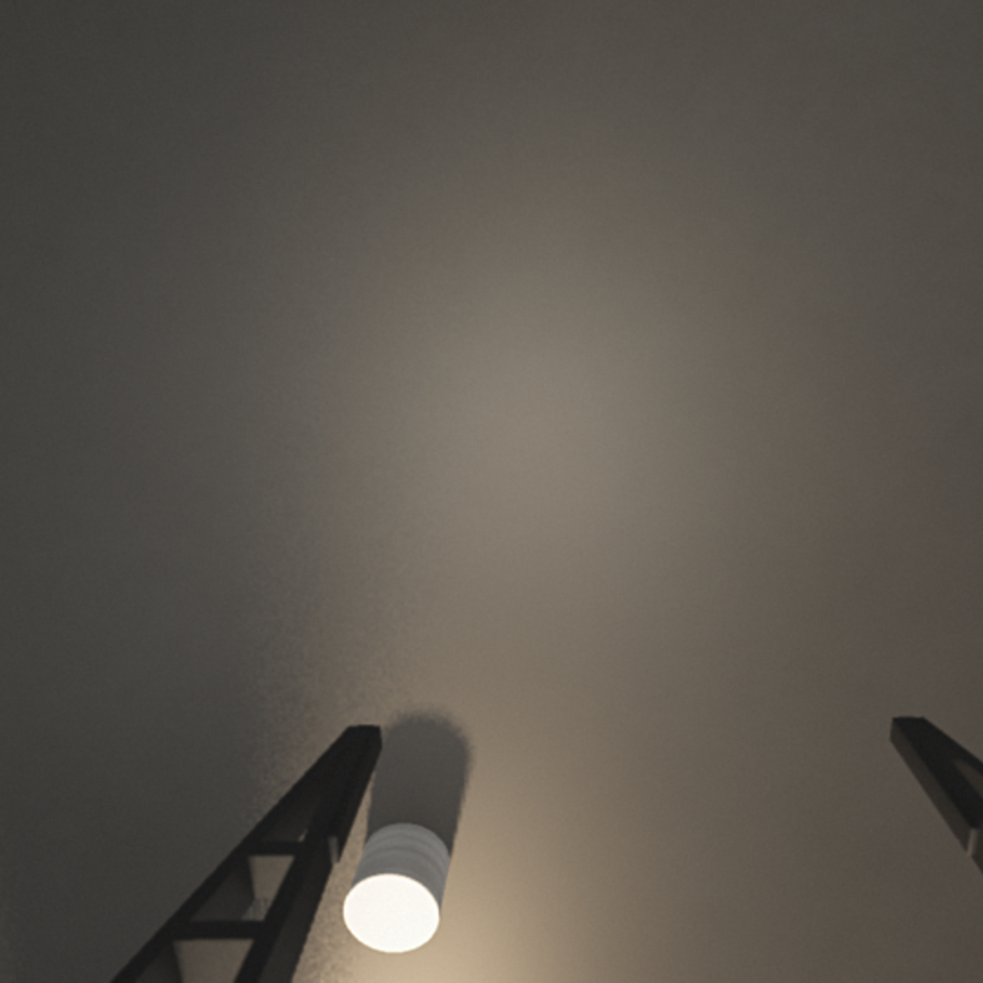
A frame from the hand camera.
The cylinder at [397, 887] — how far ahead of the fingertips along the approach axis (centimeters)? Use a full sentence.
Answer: Along where the gripper points, the separation between its tips and the cylinder at [397, 887] is 7.9cm.
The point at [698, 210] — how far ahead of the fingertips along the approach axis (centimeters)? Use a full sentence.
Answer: Along where the gripper points, the separation between its tips and the point at [698, 210] is 10.6cm.
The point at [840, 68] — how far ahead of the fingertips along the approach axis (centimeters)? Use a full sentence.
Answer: Along where the gripper points, the separation between its tips and the point at [840, 68] is 10.6cm.
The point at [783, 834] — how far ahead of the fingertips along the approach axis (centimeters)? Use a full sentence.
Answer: Along where the gripper points, the separation between its tips and the point at [783, 834] is 10.1cm.
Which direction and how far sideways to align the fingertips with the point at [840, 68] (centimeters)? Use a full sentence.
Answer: For the fingers to line up with the point at [840, 68], the hand should shift 5.7cm to the right.
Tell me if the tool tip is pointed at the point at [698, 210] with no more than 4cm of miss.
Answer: no
